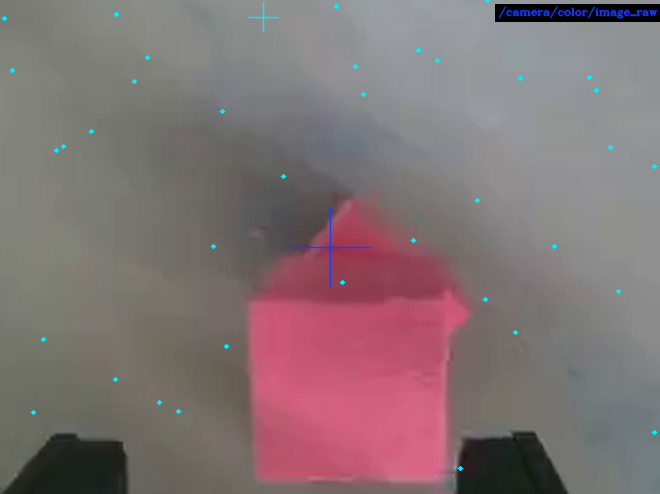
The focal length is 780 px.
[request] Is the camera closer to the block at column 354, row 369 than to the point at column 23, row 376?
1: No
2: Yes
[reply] 2: Yes
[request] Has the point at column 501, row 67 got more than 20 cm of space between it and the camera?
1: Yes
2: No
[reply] 1: Yes
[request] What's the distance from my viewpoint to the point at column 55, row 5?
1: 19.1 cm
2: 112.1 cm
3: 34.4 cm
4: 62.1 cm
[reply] 3: 34.4 cm
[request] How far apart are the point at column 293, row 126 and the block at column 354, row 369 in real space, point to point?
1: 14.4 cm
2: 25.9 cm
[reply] 1: 14.4 cm
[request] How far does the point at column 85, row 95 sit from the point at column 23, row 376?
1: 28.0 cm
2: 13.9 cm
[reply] 2: 13.9 cm
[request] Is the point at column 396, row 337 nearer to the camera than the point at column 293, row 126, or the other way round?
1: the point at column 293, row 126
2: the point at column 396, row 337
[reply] 2: the point at column 396, row 337
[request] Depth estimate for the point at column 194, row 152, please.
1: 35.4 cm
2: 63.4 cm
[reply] 1: 35.4 cm
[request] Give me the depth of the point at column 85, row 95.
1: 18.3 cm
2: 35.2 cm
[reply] 2: 35.2 cm
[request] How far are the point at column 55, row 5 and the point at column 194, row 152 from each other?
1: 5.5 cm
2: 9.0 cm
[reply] 2: 9.0 cm
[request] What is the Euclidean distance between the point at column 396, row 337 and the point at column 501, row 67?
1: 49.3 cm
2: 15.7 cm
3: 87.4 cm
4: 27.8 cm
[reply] 2: 15.7 cm
